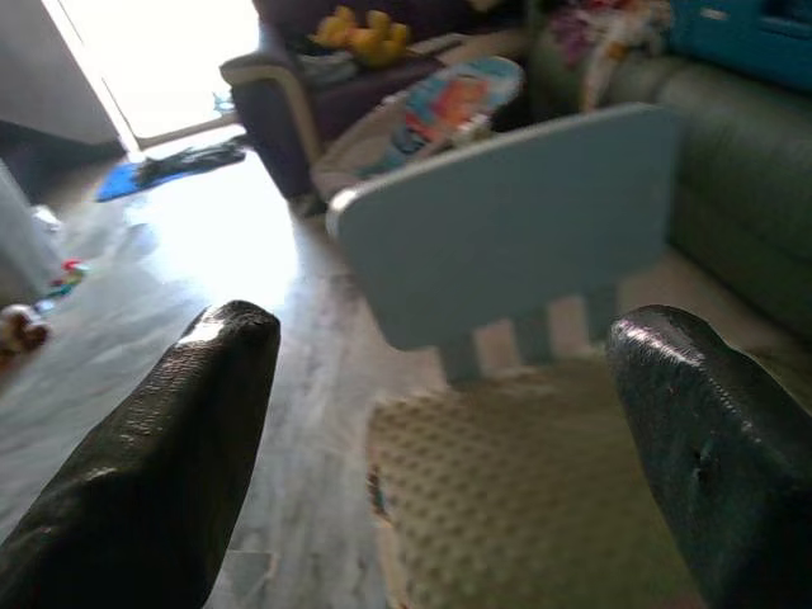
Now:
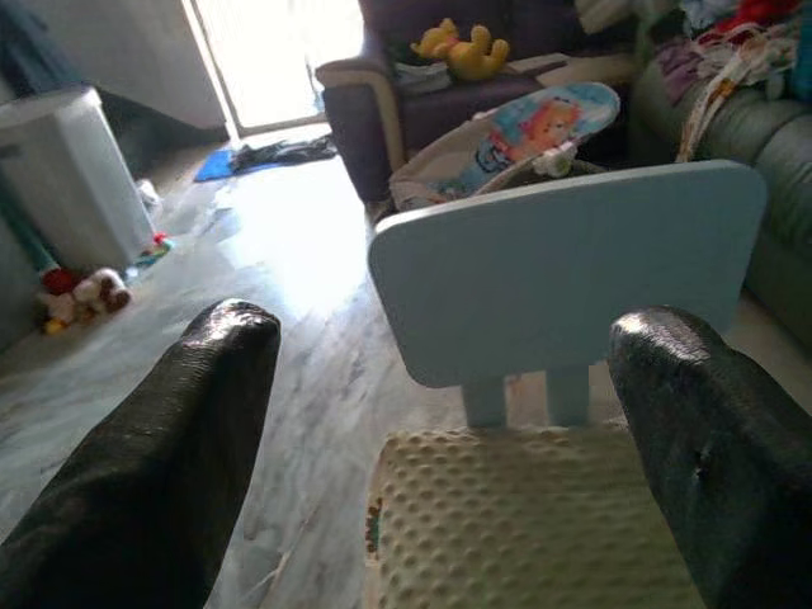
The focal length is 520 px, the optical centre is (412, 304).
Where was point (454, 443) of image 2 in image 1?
[438, 400]
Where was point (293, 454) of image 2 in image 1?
[264, 457]
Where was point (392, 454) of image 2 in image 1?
[381, 421]
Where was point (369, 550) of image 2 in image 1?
[377, 513]
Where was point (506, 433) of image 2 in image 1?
[484, 382]
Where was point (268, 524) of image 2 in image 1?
[251, 530]
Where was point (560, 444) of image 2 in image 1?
[535, 383]
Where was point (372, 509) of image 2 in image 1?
[371, 476]
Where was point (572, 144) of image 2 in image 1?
[485, 116]
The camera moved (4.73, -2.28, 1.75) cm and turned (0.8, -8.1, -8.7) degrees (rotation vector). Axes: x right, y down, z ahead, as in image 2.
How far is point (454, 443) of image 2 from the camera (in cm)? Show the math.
In image 1: (438, 400)
Lens distortion: small
With the camera's turn undone = (438, 400) rotated by (-0.8, 8.1, 8.7) degrees = (497, 418)
Parallax in x = 497 - 454 = 43 px
Pixels from centre = 497 - 412 = 85 px
Depth = (focal length * move right - pixels from centre * move ahead) / parallax = (520 * 4.73 - 85 * 1.75) / 43 = (2459.6 - 148.75) / 43 = 2310.85 / 43 = 53.7 cm
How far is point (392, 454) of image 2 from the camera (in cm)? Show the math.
In image 1: (381, 421)
Lens distortion: small
With the camera's turn undone = (381, 421) rotated by (-0.8, 8.1, 8.7) degrees = (436, 428)
Parallax in x = 436 - 392 = 44 px
Pixels from centre = 436 - 412 = 24 px
Depth = (focal length * move right - pixels from centre * move ahead) / parallax = (520 * 4.73 - 24 * 1.75) / 44 = (2459.6 - 42) / 44 = 2417.6 / 44 = 54.9 cm
